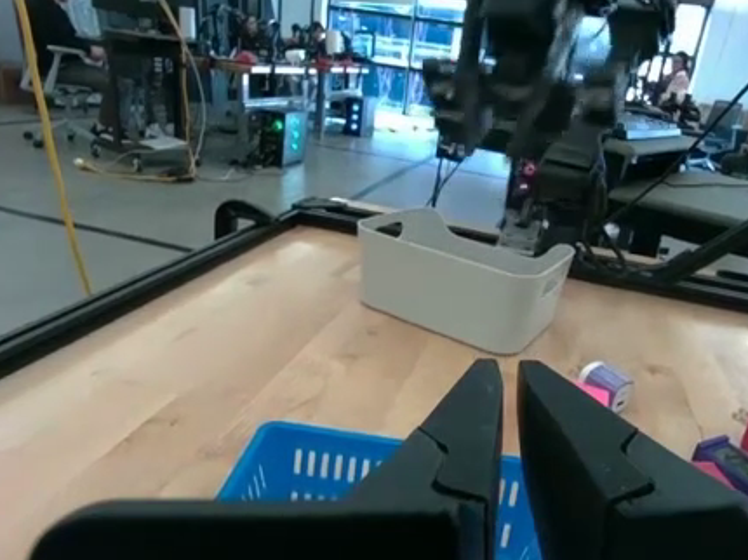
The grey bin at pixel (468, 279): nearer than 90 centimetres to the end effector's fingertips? Yes
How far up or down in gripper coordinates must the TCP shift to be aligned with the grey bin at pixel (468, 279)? Down: 11.4 centimetres
